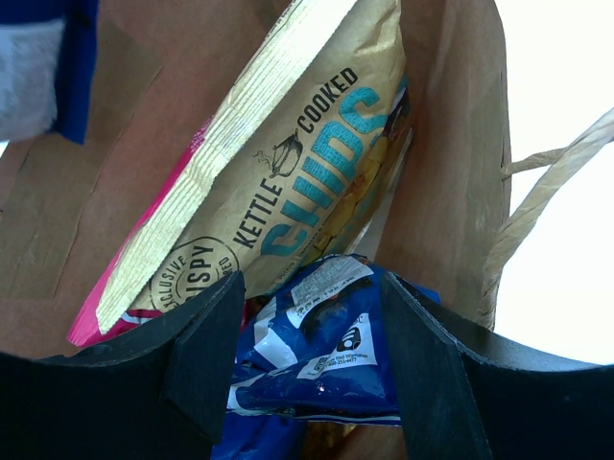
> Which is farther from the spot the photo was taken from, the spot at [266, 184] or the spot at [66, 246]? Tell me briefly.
The spot at [66, 246] is deeper.
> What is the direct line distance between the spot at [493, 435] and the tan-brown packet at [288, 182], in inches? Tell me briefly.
It's about 5.6 inches.
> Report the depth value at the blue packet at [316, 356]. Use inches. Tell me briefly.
I'd say 6.6 inches.
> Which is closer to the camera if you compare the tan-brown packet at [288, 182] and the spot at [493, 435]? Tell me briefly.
The closer one is the spot at [493, 435].
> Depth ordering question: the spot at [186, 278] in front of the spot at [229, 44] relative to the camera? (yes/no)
yes
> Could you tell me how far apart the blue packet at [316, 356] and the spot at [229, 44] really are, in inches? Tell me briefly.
Close to 7.6 inches.
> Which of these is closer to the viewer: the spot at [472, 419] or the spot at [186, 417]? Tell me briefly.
The spot at [472, 419] is in front.
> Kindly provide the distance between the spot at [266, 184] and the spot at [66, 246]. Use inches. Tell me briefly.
Best guess: 4.9 inches.
